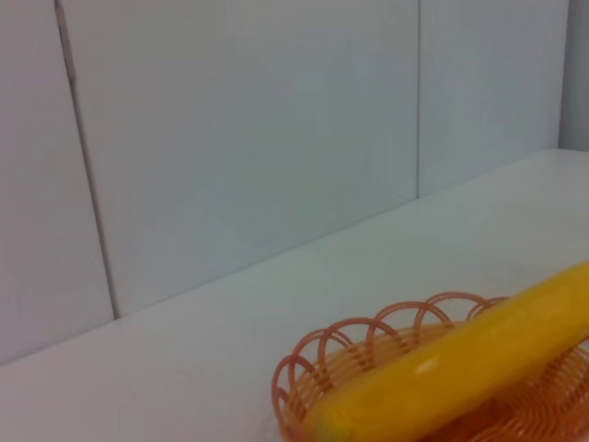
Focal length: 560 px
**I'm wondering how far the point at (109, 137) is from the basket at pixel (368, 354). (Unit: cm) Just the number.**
23.4

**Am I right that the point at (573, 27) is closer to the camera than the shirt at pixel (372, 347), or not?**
Not in the image.

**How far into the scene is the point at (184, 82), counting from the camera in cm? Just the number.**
42.8

